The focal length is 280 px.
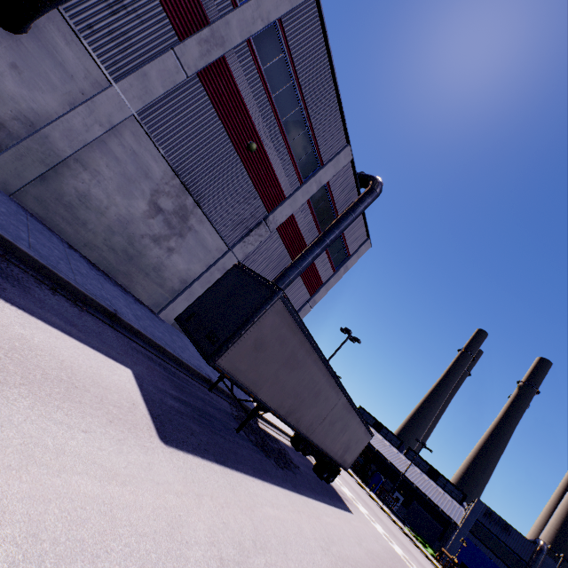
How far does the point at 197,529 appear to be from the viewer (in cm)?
396

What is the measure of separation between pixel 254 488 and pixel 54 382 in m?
5.20

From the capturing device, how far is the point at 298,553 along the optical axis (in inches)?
235

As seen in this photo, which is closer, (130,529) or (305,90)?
(130,529)

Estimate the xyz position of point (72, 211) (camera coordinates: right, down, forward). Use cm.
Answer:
(-775, -265, 1040)

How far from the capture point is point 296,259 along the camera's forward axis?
16906mm

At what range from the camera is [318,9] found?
1312 centimetres

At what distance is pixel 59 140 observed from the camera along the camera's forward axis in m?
9.28

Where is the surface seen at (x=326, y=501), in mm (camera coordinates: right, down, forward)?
(1822, 9416, 12273)

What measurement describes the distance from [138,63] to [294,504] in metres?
15.3

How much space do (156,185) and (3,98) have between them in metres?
4.76

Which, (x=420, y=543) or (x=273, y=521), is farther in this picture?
(x=420, y=543)

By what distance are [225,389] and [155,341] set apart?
459cm

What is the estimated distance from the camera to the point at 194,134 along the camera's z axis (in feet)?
39.3

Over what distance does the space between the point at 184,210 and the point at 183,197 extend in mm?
591

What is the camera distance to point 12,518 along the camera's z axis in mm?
2256

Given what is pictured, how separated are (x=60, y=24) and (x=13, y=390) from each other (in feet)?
35.8

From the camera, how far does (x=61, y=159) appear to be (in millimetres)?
9492

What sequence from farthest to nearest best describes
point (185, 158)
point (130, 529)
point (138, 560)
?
point (185, 158), point (130, 529), point (138, 560)

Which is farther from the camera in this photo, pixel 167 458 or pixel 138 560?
pixel 167 458

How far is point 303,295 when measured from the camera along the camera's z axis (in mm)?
20953

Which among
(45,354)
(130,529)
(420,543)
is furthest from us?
(420,543)

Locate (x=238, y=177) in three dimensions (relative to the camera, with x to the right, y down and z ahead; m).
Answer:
(-2.25, -5.27, 13.98)
